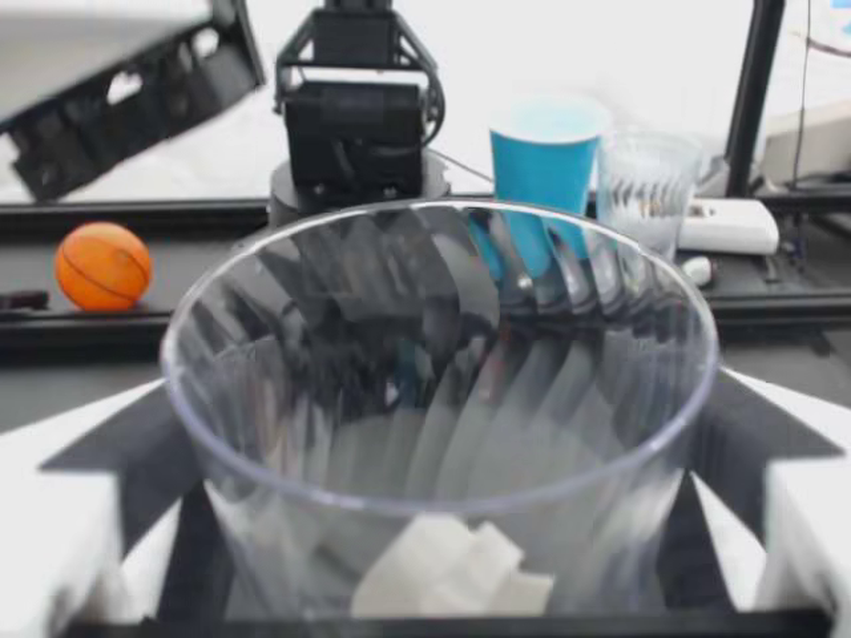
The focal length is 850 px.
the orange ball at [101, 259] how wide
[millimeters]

62

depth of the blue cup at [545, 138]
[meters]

0.633

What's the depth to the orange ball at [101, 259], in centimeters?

57.5

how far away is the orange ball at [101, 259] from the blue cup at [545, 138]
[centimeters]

32.7

